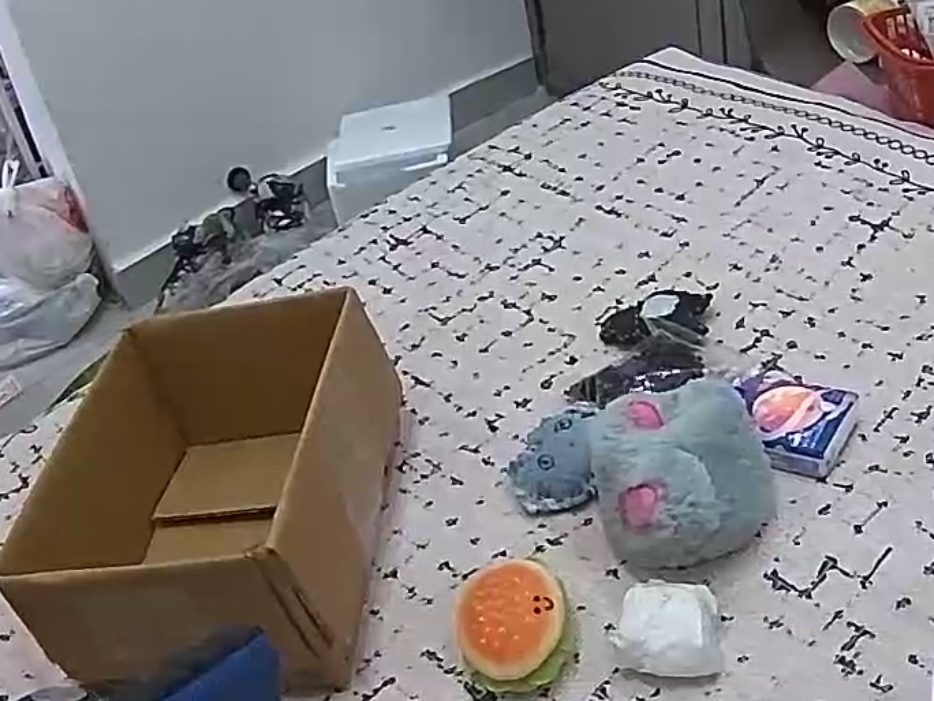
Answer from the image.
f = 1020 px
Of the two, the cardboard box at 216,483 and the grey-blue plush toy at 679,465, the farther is the cardboard box.
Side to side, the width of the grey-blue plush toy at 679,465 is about 7.7cm.
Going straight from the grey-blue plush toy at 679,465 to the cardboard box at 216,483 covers 29.0cm.
